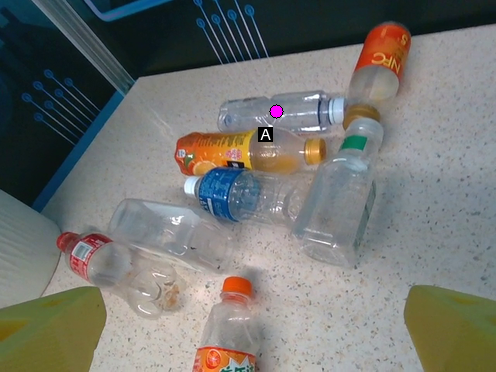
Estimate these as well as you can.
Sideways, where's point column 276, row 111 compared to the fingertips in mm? Right: 33 mm
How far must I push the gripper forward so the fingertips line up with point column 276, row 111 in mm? 343 mm
